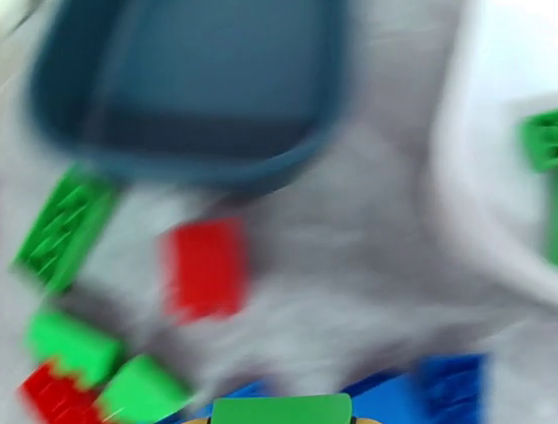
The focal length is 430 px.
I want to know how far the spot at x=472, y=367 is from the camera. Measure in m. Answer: 0.183 meters.
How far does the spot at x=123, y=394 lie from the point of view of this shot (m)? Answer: 0.174 meters.
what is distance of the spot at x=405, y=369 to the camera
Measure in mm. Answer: 204 millimeters.
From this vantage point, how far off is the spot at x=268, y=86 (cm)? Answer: 24.3 centimeters.
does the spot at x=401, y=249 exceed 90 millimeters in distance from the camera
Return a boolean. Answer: True
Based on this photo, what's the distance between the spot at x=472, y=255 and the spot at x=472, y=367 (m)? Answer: 0.057 meters.
